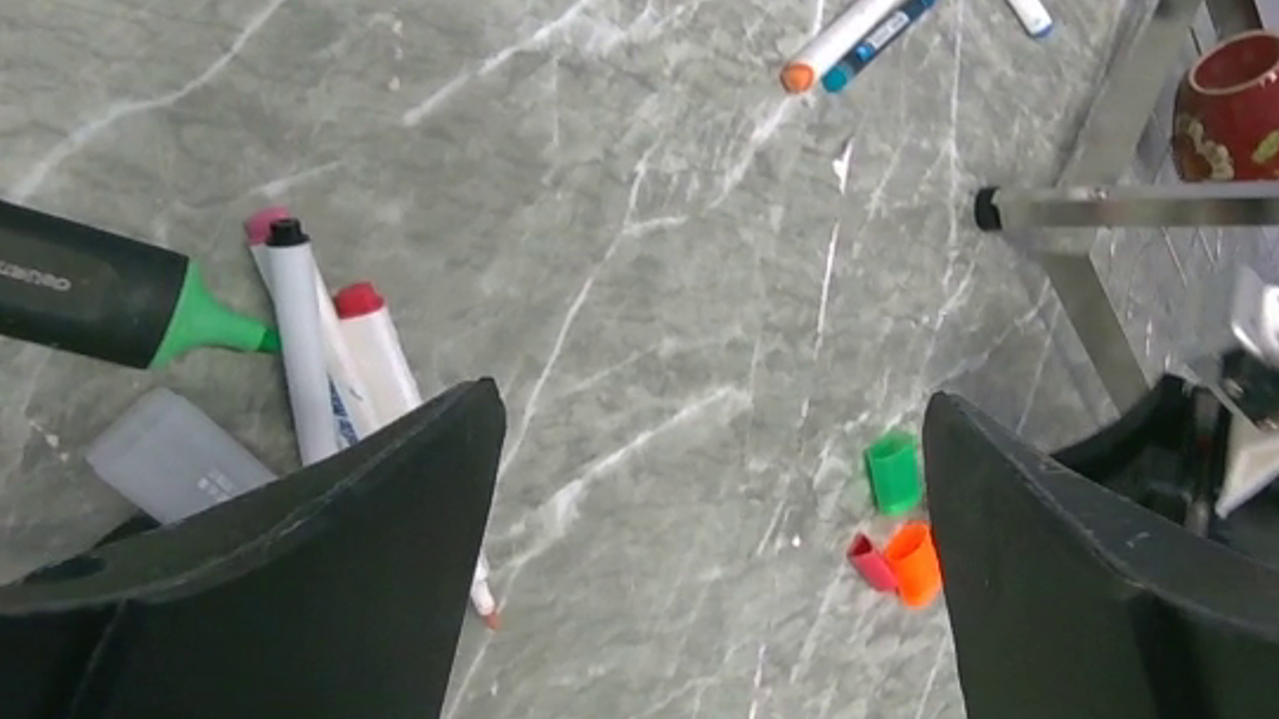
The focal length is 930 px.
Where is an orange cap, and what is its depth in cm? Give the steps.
Location: (911, 552)
Edge pixels: (903, 527), (924, 604)
Span in the image = √((924 − 903)² + (604 − 527)²) = 80 px
Actual span ≈ 3.7 cm
Distance from the camera = focal length × actual span ÷ span in the image = 930 × 3.7 ÷ 80 = 43.0 cm
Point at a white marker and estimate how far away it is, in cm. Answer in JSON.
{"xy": [291, 263], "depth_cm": 22.1}
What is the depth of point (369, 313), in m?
0.245
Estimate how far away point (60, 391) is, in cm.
20.6
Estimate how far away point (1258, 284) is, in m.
0.317
